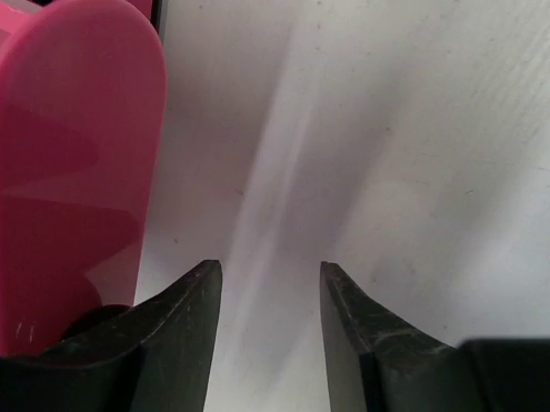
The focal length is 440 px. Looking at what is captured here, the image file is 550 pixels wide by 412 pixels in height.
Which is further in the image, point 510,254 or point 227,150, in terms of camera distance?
point 227,150

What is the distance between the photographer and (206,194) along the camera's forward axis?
250mm

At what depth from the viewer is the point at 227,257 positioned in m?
0.251

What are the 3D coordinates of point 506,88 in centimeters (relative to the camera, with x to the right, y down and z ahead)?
(7.6, -3.9, 14.2)

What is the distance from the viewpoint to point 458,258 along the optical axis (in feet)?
0.539

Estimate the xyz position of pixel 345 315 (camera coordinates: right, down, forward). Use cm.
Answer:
(1.5, 2.4, 9.4)

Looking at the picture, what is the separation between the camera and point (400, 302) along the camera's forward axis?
7.28 inches

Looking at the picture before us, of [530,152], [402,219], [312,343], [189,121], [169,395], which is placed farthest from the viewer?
[189,121]

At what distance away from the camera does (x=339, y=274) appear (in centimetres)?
12.6

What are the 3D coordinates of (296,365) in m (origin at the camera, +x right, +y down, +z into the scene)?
(0.012, 0.087, 0.235)

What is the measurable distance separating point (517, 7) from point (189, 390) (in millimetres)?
147

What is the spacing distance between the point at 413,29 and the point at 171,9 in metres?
0.135

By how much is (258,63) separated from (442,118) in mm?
90

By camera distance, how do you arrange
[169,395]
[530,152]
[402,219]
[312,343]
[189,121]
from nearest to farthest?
[169,395]
[530,152]
[402,219]
[312,343]
[189,121]

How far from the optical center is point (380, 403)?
5.1cm

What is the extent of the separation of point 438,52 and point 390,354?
120 mm

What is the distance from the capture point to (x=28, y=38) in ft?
0.270

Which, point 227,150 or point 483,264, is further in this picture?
point 227,150

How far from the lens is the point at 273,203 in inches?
8.60

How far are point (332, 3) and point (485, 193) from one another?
0.094 meters

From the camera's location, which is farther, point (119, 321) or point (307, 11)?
point (307, 11)

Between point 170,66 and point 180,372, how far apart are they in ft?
0.621

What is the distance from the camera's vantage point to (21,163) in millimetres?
91
